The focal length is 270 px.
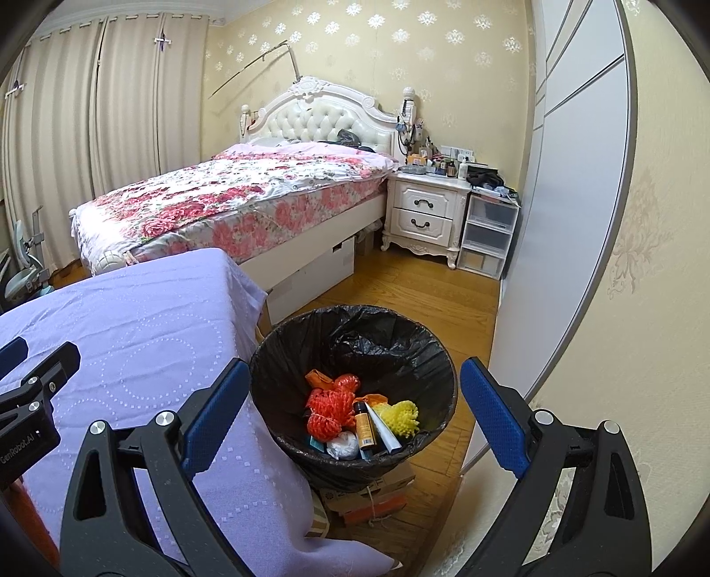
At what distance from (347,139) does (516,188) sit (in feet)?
4.364

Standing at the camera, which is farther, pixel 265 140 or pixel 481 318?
pixel 265 140

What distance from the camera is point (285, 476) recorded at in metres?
0.191

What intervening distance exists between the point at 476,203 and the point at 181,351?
170.5cm

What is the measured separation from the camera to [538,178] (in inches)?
35.50

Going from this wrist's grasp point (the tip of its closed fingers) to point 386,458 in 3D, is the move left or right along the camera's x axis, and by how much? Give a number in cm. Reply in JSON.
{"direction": "right", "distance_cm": 2.9}

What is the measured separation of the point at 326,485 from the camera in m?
0.292

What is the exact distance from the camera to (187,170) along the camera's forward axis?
163.2 centimetres

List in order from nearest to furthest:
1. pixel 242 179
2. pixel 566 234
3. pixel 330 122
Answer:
pixel 566 234 < pixel 242 179 < pixel 330 122

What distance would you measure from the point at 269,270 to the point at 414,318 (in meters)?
0.718

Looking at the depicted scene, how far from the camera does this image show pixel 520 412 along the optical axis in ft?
0.228

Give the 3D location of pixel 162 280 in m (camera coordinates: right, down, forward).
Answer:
(-0.316, -0.010, 0.366)

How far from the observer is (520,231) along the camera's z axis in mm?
1438

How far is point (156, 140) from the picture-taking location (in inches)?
79.61

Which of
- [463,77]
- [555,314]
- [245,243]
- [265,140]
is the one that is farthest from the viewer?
[265,140]

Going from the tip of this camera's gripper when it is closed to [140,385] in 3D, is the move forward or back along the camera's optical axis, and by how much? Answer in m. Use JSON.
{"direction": "forward", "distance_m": 0.070}

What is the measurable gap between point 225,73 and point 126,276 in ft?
10.881

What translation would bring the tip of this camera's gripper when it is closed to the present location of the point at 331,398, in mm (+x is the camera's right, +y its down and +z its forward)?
(-34, 114, 216)

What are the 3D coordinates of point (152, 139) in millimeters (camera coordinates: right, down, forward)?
(-2148, -1551, 1978)

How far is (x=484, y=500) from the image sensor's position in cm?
34.6

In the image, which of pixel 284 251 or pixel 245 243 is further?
pixel 284 251

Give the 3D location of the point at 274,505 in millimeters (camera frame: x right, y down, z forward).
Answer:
(-57, 153, 140)

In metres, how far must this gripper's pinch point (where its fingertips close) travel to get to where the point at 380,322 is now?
0.315

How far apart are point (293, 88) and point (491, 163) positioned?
1.846 metres

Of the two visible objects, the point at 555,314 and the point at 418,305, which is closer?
the point at 555,314

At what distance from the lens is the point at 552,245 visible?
21.91 inches

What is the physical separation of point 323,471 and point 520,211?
179.6 centimetres
